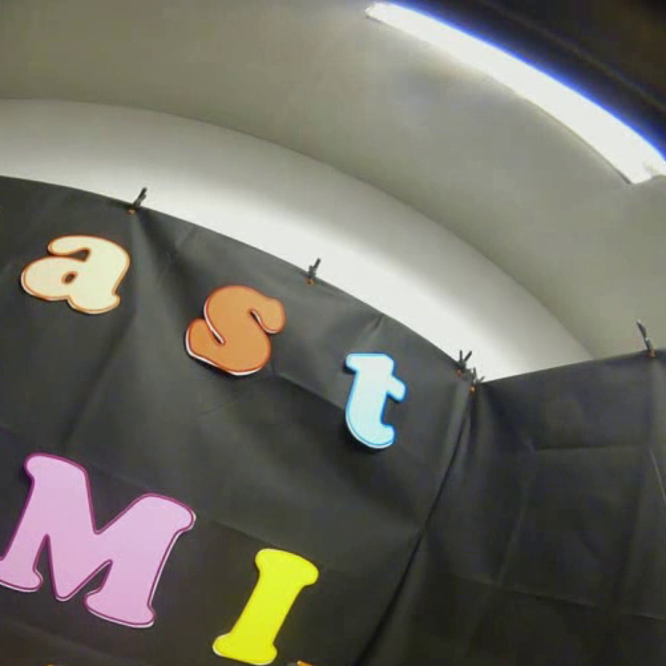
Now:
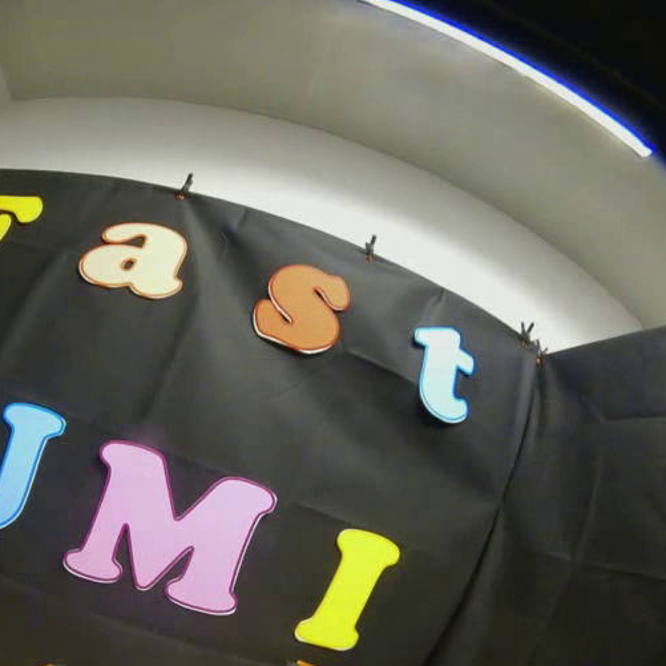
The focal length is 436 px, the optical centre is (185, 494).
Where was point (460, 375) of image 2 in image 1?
[389, 401]
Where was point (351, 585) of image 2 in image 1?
[269, 603]
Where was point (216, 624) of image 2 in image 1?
[133, 635]
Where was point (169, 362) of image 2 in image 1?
[99, 377]
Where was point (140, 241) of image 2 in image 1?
[83, 254]
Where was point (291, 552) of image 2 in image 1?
[209, 569]
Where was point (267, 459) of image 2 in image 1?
[189, 477]
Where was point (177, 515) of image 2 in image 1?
[97, 528]
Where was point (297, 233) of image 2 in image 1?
[240, 253]
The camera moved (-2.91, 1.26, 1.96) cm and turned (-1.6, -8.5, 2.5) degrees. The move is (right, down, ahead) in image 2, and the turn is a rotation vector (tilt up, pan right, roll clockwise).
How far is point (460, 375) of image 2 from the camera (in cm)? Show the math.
Match in image 1: (389, 401)
Lens distortion: too large to triangulate
Estimated depth ≈ 88.1 cm
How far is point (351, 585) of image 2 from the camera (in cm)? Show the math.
Match in image 1: (269, 603)
Lens distortion: too large to triangulate
Estimated depth ≈ 85.8 cm
